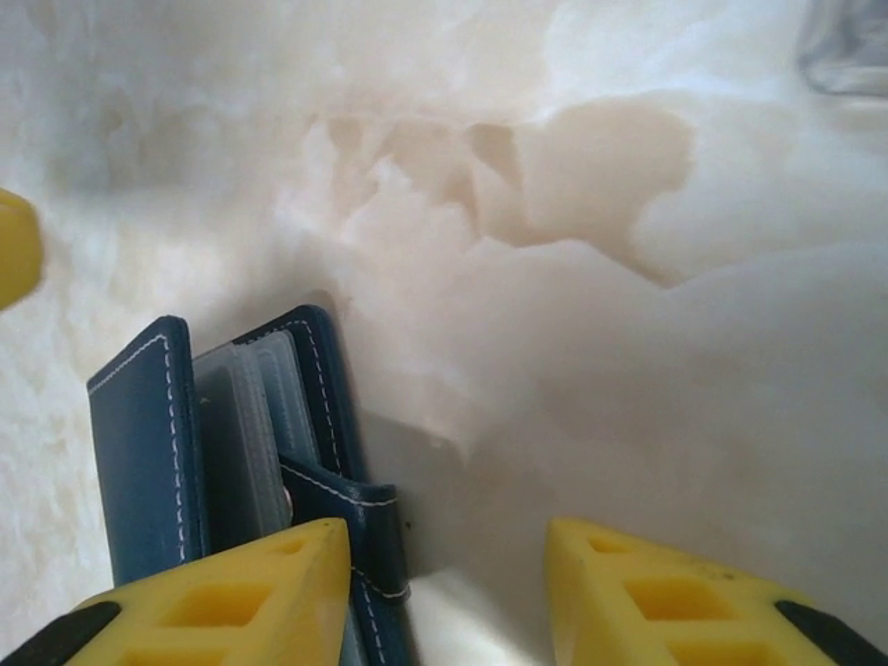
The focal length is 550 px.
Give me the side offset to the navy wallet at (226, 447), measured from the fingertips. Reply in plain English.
4.5 centimetres to the left to line up with the navy wallet.
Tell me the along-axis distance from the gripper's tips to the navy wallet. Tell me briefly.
Approx. 2.2 centimetres.
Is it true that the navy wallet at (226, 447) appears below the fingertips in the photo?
No.
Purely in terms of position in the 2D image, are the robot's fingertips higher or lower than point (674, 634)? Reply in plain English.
The robot's fingertips are higher in the 2D image.
